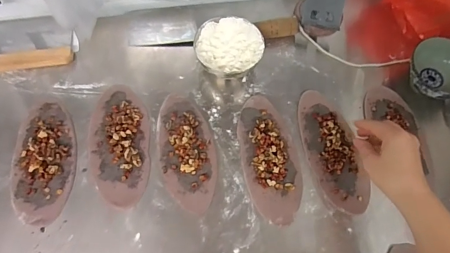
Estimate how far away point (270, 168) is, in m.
0.514
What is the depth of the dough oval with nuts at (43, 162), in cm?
51.0
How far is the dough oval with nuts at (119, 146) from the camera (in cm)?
52.3
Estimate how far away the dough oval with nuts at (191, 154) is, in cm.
52.1
